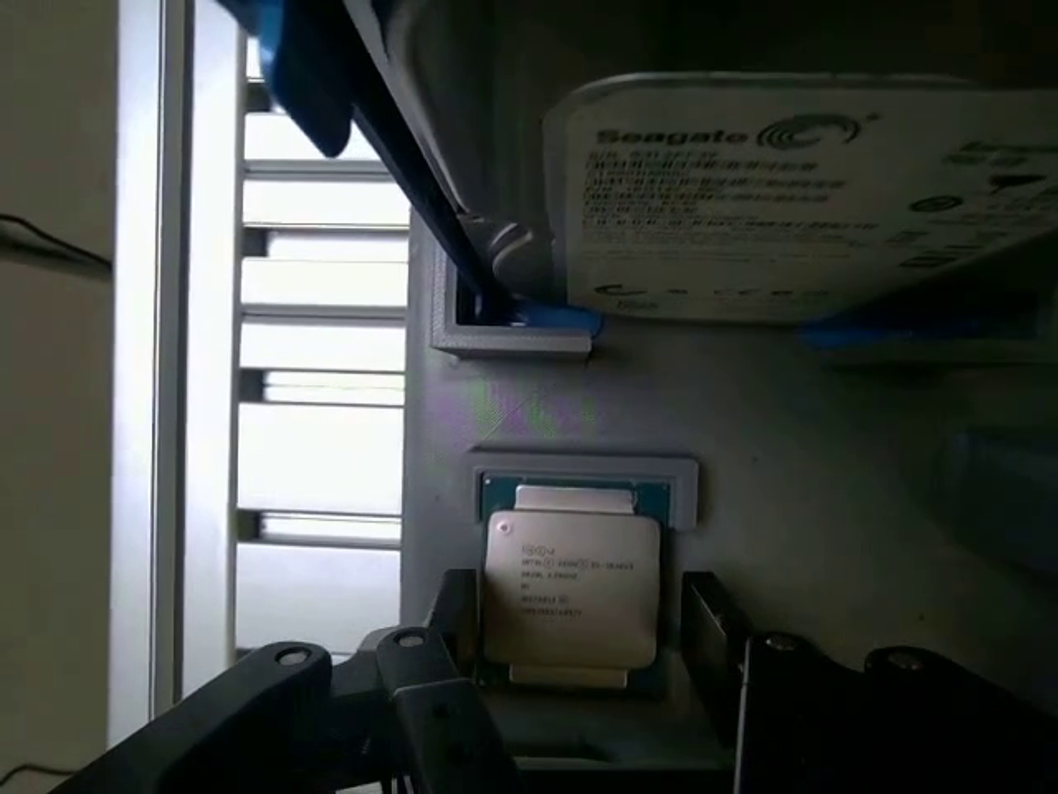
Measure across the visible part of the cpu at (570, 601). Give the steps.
True size ≈ 3.8 cm
Edges: (567, 671), (574, 512)
Size in the image = √((574 − 567)² + (671 − 512)²) = 159 px
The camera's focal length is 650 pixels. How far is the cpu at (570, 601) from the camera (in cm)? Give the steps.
Depth = focal length × true size / size in the image = 650 × 3.8 / 159 = 15.5 cm
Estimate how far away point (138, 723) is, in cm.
17.9
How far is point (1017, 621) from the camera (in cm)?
16.1
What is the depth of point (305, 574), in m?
0.179
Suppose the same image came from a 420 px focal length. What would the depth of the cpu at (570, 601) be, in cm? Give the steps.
Depth = focal length × true size / size in the image = 420 × 3.8 / 159 = 10.0 cm
